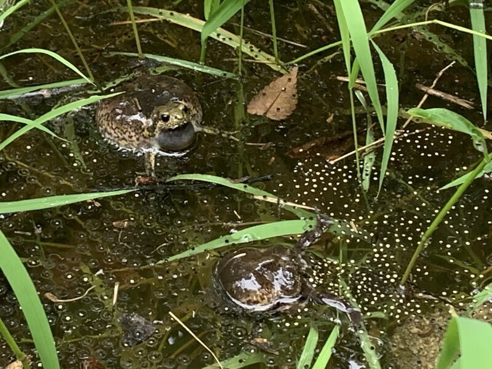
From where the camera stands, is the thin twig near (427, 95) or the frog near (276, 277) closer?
The frog.
